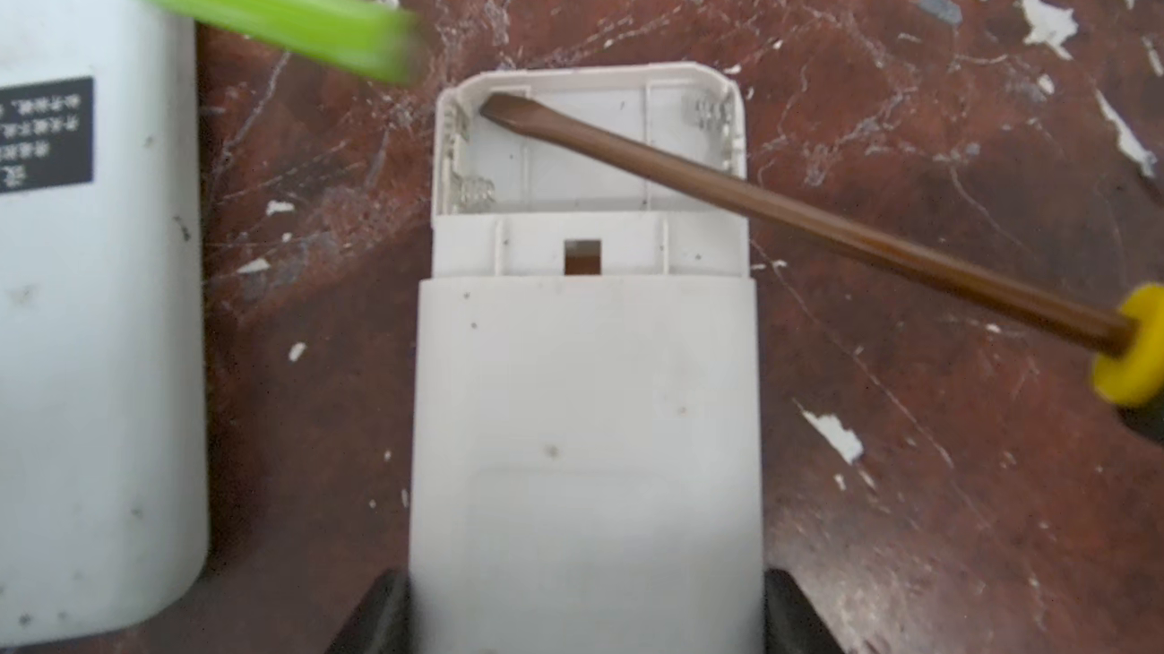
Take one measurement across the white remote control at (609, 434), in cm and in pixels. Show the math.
True span ≈ 5.2 cm
Opposite edges: (414, 434), (760, 434)
Span in pixels = 760 - 414 = 346 px
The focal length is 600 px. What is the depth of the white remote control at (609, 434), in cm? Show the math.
Distance from the camera = focal length * true span / span in pixels = 600 * 5.2 / 346 = 9.0 cm
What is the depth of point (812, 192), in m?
0.111
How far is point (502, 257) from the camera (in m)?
0.096
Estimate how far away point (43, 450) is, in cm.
9.2
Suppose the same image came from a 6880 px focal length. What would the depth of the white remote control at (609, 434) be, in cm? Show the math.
Distance from the camera = focal length * true span / span in pixels = 6880 * 5.2 / 346 = 103.4 cm
